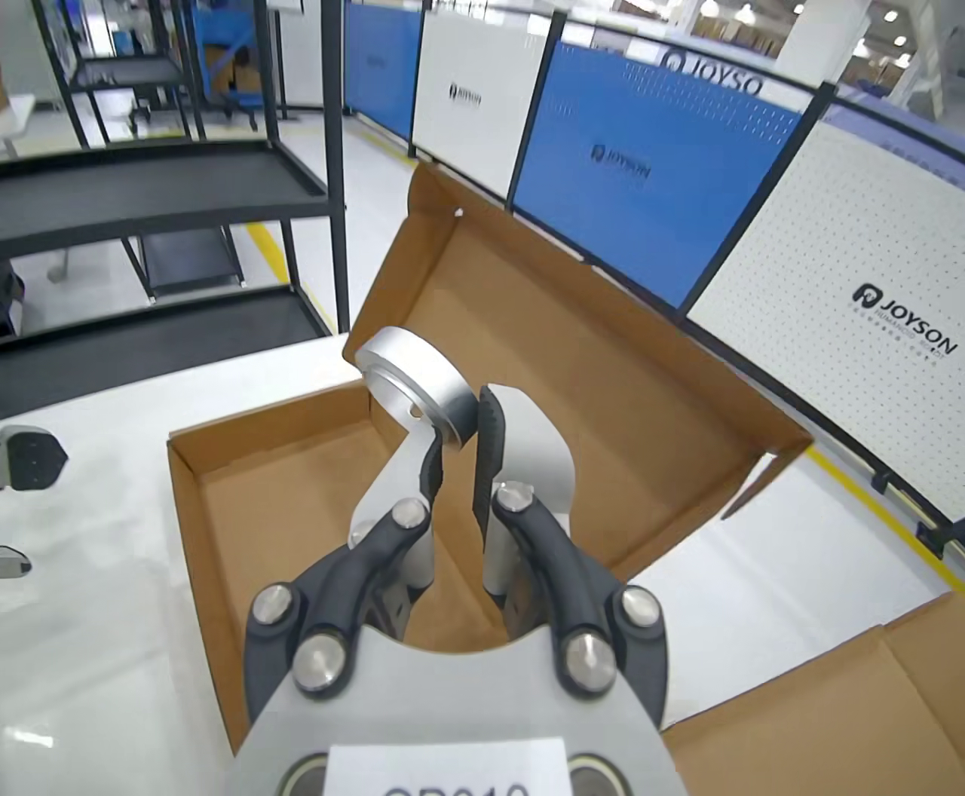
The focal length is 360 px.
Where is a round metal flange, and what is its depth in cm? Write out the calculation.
Pixel: (413, 382)
Edge pixels: (371, 339), (469, 438)
Size in the image = sqrt((469 - 371)**2 + (438 - 339)**2) = 139 px
True size ~ 4.5 cm
Distance from the camera = focal length * true size / size in the image = 360 * 4.5 / 139 = 11.7 cm
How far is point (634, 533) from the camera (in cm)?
21.9
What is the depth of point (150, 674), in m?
0.256
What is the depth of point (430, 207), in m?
0.300
